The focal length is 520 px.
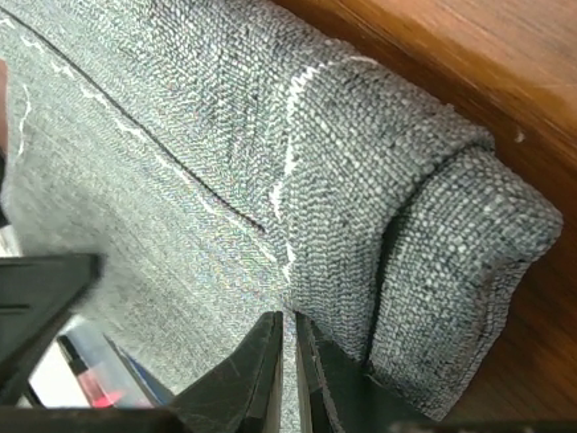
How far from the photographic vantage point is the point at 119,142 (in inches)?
7.31

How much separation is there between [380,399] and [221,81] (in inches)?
2.95

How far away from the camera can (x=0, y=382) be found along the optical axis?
0.234 meters

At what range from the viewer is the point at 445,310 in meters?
0.089

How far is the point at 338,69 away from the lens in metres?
0.094

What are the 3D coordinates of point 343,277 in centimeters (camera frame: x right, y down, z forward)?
(1.1, 1.2, 10.5)

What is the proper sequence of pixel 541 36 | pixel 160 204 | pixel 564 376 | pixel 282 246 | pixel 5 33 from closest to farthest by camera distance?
pixel 541 36 < pixel 564 376 < pixel 282 246 < pixel 160 204 < pixel 5 33

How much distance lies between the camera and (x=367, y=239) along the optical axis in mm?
94

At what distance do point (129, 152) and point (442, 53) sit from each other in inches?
5.00

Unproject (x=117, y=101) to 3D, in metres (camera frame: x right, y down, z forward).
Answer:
(-0.056, -0.037, 0.172)

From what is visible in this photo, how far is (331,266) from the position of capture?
0.349 feet

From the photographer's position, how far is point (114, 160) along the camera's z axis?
19.9cm

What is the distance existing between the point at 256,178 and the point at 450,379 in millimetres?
61

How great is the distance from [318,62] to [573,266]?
0.056 metres

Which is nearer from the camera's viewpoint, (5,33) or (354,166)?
(354,166)

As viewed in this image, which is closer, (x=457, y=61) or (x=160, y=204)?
(x=457, y=61)

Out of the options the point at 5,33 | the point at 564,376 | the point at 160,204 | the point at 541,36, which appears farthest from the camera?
the point at 5,33

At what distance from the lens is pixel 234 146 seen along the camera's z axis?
0.125 metres

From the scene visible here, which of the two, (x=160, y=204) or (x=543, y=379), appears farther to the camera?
(x=160, y=204)

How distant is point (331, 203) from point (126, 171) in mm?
118

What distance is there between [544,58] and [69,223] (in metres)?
0.243

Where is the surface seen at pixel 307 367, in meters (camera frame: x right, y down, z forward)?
(0.004, 0.031, 0.107)

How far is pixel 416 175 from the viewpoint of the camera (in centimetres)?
8.3
